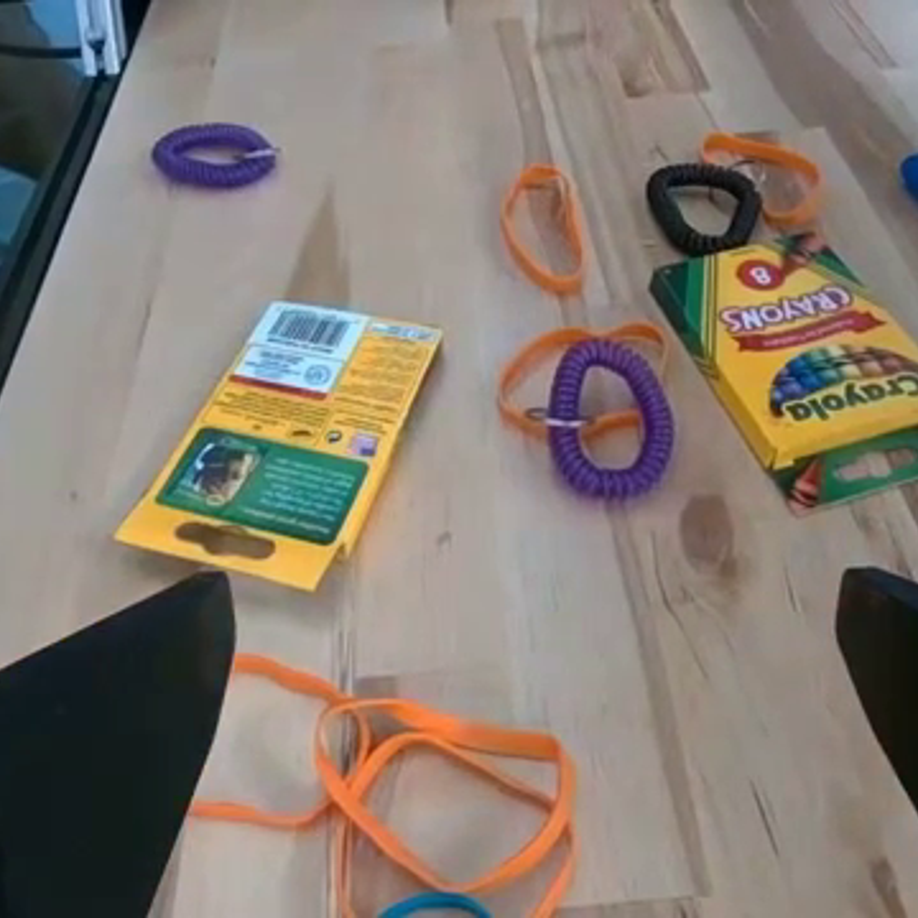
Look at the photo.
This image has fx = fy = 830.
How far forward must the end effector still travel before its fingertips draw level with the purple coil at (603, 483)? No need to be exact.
15cm

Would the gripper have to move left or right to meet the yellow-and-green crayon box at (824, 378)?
right

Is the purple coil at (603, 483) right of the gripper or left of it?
right

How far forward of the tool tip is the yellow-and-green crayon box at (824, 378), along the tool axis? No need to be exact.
18cm

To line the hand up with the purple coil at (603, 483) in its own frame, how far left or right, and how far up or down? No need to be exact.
3cm to the right and 5cm down

